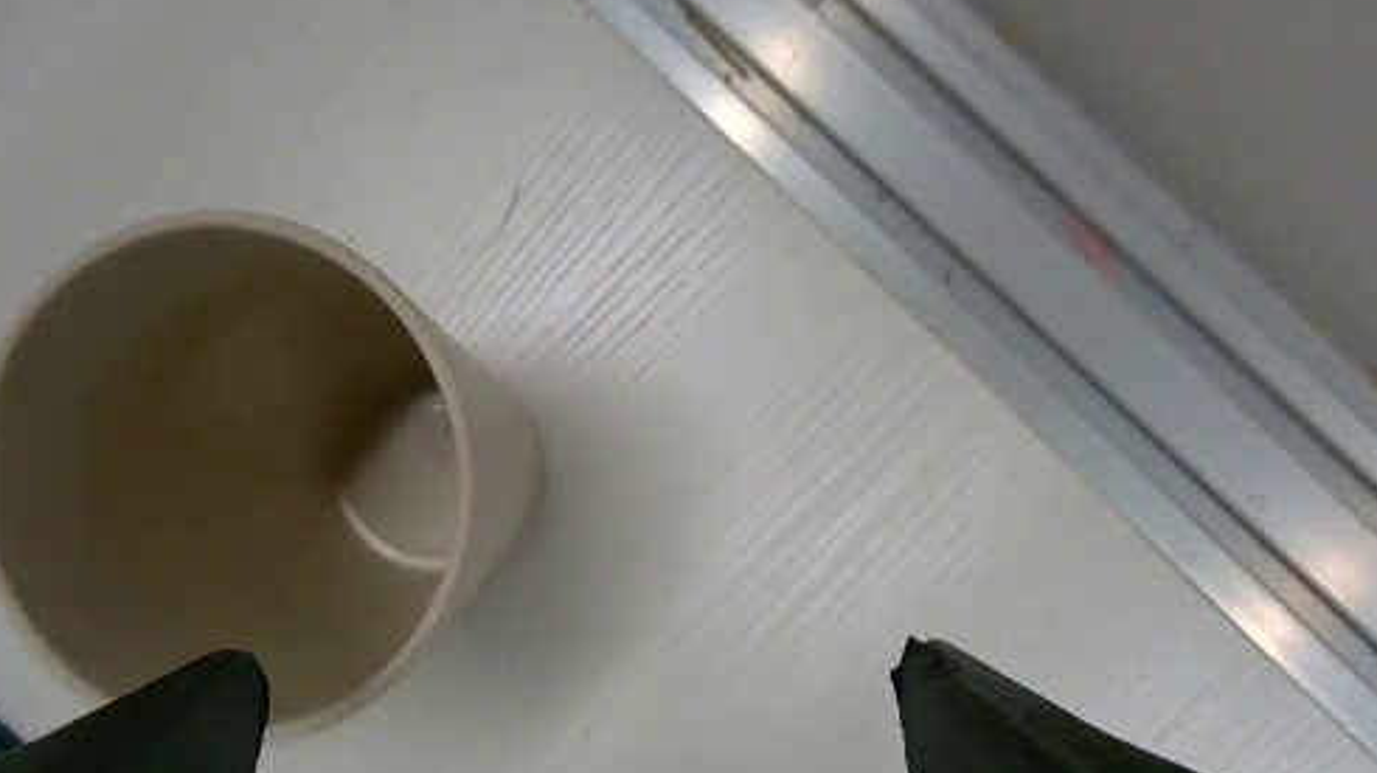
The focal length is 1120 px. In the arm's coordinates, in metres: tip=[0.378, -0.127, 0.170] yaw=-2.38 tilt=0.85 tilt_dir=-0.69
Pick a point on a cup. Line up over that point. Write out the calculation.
Cup: pixel (248, 476)
Spot straight below the gripper: (675, 578)
Gap right in the picture ≈ -0.095 m
Gap up in the picture ≈ 0.028 m
Picture right, in the arm's axes = (cos(yaw), sin(yaw)) = (cos(-2.38), sin(-2.38)) = (-0.724, -0.690)
Picture up, in the arm's axes = (-sin(yaw), cos(yaw)) = (0.690, -0.724)
Move = gap right × picture right + gap up × picture up = -0.095 × (-0.724, -0.690) + 0.028 × (0.690, -0.724) = (0.088, 0.045) m
New position = tip + move = (0.378, -0.127) + (0.088, 0.045) = (0.466, -0.082) m
Length of the move = √(0.088² + 0.045²) = 0.099 m
Lined up already (within 0.02 m)? 0.099 ≥ 0.02, so no
